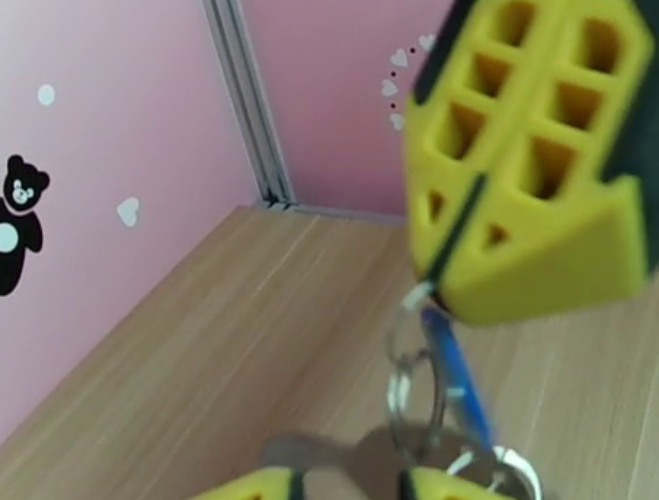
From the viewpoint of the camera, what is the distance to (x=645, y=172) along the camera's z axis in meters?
0.09

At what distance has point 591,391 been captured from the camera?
1.554 feet

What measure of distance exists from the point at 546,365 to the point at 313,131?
19.05 inches

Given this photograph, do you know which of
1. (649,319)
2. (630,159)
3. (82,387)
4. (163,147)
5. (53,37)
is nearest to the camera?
(630,159)

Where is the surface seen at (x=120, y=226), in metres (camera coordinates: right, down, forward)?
(-0.258, -0.026, 0.720)

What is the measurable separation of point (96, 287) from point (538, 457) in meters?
0.53

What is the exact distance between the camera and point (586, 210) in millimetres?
89

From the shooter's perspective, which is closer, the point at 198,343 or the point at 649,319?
the point at 649,319

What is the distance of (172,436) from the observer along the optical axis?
55.3 centimetres

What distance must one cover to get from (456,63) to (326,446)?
44.6cm

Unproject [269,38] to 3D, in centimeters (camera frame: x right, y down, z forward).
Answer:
(-8.2, -28.4, 78.9)

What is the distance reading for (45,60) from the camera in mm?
595

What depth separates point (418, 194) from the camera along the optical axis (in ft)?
0.37

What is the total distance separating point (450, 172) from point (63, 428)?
0.60m

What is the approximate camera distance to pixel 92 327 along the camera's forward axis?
698 millimetres

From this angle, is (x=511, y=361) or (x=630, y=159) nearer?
(x=630, y=159)

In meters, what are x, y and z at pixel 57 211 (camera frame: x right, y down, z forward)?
(-0.309, -0.038, 0.640)

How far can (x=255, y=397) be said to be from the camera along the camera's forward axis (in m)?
0.57

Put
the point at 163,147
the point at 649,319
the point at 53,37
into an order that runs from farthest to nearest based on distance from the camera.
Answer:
the point at 163,147 → the point at 53,37 → the point at 649,319

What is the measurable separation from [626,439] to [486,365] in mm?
151

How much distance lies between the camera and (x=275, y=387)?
0.58 metres

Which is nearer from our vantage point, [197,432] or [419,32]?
[197,432]
